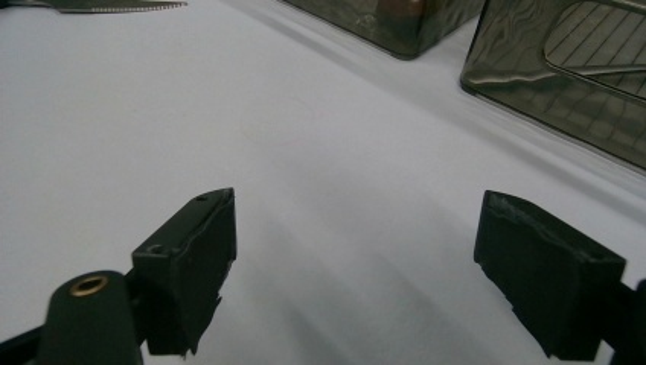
Q: Estimate how far from the lens point x=549, y=85 is.
A: about 162 mm
Q: Estimate how far from the lens point x=255, y=236 is.
A: about 136 mm
Q: Estimate how far from the lens point x=67, y=146 is.
A: about 171 mm
Q: Estimate how far from the lens point x=238, y=201 is.
A: about 147 mm
Q: Estimate how far from the lens point x=457, y=350 is.
A: about 108 mm
Q: Estimate how far from the lens point x=500, y=269 is.
A: about 87 mm
